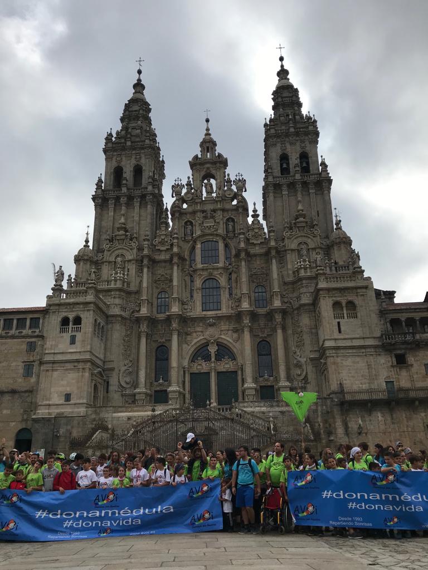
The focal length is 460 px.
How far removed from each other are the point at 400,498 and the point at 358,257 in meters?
32.1

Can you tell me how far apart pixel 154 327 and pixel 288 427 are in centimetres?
1767

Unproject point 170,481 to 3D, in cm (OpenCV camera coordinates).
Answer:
(-111, 504, 1190)

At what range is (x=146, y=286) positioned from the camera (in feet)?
149

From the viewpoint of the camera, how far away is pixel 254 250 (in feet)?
153

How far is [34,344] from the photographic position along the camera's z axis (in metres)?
39.5

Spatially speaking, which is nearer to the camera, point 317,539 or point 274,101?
point 317,539

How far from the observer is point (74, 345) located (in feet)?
125

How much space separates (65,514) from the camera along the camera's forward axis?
1123 centimetres

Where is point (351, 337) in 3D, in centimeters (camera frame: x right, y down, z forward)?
(1087, 415, 3662)

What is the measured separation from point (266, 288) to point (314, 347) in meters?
8.01

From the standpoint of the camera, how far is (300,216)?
4688 centimetres

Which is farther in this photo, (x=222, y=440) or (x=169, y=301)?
(x=169, y=301)

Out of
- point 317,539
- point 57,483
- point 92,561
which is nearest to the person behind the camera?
point 92,561

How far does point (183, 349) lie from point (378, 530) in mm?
33433

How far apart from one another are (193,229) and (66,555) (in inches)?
1625

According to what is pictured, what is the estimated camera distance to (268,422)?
103ft

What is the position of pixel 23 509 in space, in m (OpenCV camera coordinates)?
(-4.65, 5.48, 11.33)

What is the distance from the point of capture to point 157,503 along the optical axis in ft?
37.6

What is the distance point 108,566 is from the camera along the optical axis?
7.38 meters

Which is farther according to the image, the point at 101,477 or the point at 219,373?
the point at 219,373

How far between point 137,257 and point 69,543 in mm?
37849

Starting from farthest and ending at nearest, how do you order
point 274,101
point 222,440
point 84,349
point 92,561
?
point 274,101 > point 84,349 > point 222,440 > point 92,561
